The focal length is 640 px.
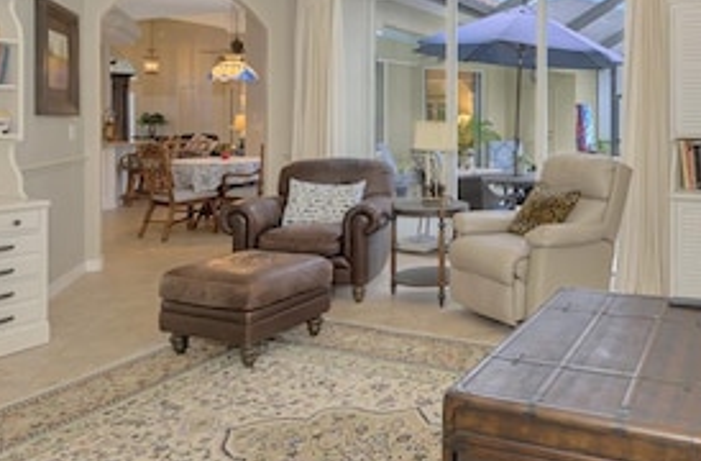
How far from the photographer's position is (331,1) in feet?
18.9

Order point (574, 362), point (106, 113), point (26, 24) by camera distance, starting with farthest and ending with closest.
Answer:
point (106, 113)
point (26, 24)
point (574, 362)

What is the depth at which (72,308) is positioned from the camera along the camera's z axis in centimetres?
495

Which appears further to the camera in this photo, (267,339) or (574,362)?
(267,339)

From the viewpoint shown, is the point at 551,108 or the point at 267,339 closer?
the point at 267,339

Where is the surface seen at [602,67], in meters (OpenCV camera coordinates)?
(2.10, -1.35, 4.91)

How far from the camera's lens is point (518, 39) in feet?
17.2

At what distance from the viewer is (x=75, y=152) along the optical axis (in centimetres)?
574

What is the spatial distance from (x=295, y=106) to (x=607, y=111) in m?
2.88

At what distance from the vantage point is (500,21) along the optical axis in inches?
213

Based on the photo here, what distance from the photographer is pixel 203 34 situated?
1229cm

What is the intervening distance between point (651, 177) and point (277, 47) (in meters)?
3.72

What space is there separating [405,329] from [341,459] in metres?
1.50

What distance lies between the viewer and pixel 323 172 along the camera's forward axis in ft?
17.3

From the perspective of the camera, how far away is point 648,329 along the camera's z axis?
2.10m

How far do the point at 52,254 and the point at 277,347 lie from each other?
2.27 metres

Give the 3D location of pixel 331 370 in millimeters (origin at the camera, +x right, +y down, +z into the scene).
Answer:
(-41, 661, 3463)

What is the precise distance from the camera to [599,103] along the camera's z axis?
16.5 ft

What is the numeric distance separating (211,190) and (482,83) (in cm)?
346

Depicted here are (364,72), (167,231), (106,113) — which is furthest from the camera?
(106,113)

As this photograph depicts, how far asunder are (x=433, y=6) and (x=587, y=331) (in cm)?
452

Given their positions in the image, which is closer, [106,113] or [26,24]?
[26,24]

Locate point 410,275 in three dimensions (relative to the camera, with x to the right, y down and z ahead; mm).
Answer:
(484, 307, 4840)
